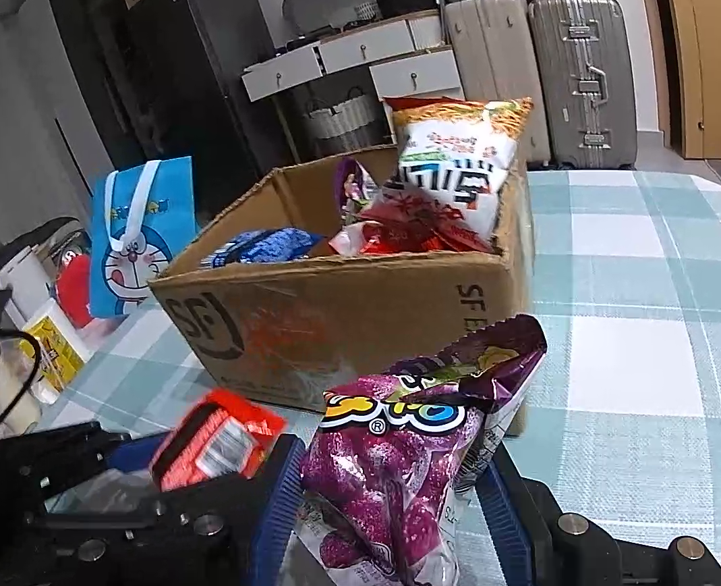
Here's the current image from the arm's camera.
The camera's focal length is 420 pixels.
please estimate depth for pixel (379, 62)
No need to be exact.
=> 1524 millimetres.
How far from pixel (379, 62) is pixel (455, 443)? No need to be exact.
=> 1746 millimetres.
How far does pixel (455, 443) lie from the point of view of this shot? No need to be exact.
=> 89 millimetres.
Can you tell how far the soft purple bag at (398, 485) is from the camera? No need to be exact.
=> 86 millimetres.
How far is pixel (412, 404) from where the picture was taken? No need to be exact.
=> 100 millimetres.
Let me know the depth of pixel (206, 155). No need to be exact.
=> 2002 millimetres.
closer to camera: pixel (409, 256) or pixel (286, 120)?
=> Pixel (409, 256).
